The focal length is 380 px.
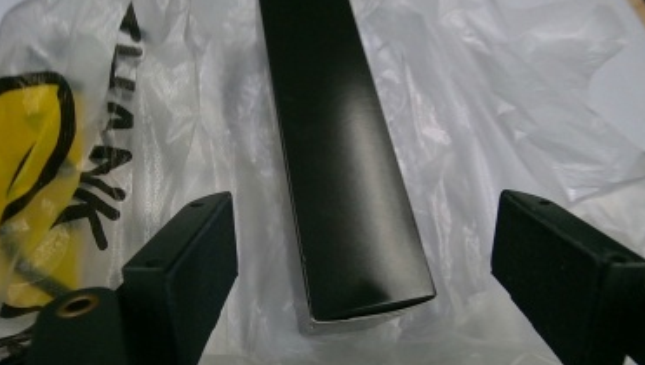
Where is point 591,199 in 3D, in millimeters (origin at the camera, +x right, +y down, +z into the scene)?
(101, 6, 137)

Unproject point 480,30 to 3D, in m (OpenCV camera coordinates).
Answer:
(0.102, -0.098, 0.240)

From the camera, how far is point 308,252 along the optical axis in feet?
0.458

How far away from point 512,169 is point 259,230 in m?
0.148

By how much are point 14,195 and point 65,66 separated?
69 millimetres

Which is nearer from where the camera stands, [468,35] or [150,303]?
[150,303]

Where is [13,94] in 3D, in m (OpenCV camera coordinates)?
(-0.129, -0.037, 0.161)

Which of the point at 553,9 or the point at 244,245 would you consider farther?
the point at 553,9

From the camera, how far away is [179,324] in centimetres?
6.8

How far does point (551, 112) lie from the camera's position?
0.651ft

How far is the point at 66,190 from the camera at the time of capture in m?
0.156

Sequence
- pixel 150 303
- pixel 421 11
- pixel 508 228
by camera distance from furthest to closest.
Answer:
pixel 421 11, pixel 508 228, pixel 150 303

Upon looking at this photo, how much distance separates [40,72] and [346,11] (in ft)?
0.481

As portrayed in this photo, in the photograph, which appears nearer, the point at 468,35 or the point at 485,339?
the point at 485,339

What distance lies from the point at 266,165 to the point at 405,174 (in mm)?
78

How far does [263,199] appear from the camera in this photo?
0.652 ft

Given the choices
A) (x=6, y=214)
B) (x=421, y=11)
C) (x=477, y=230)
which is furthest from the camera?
(x=421, y=11)

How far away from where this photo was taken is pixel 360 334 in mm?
176

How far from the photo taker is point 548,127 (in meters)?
0.192

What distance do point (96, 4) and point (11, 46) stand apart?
4.8 centimetres

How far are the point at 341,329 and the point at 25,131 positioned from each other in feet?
0.525

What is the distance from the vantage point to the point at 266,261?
185mm

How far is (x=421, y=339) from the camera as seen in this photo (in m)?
0.179
